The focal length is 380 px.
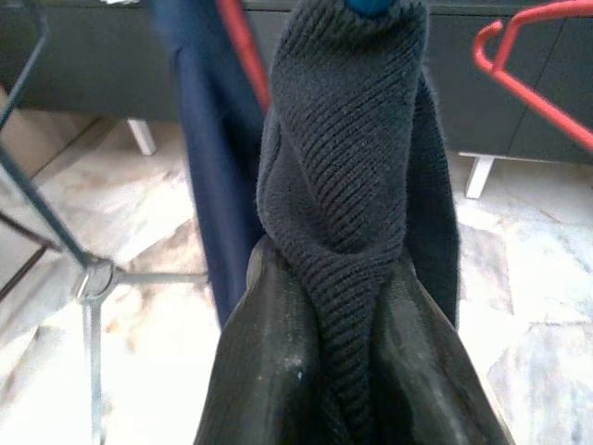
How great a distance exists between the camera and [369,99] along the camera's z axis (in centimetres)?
6.2

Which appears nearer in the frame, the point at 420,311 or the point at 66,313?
the point at 420,311

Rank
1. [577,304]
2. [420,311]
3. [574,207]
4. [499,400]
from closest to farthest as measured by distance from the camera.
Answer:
[420,311]
[499,400]
[577,304]
[574,207]

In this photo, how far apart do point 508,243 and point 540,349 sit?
0.31 m

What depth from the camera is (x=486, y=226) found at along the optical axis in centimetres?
107.0

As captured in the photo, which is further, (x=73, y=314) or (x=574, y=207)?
(x=574, y=207)

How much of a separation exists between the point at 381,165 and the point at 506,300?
98.8cm

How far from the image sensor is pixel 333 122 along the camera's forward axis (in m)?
0.06

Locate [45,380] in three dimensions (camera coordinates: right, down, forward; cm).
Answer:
(-56.3, 34.9, 82.4)

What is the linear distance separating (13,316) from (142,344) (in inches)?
14.56

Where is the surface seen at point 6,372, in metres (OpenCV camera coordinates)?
(-0.665, 0.337, 0.844)

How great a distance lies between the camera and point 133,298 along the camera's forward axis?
3.158 ft

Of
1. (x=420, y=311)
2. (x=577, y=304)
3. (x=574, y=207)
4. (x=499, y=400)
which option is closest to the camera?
(x=420, y=311)

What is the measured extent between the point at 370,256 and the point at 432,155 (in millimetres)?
37

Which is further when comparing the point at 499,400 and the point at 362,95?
the point at 499,400

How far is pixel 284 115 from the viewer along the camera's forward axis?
0.07m

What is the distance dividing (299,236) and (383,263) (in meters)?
0.01

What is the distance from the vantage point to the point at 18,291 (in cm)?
100.0

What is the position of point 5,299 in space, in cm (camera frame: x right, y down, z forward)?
(-77.9, 20.3, 98.2)

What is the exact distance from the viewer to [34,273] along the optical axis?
1.04 metres

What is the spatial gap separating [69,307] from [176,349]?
332 mm

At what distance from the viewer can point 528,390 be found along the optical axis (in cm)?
75.6

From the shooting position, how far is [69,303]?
0.96 metres
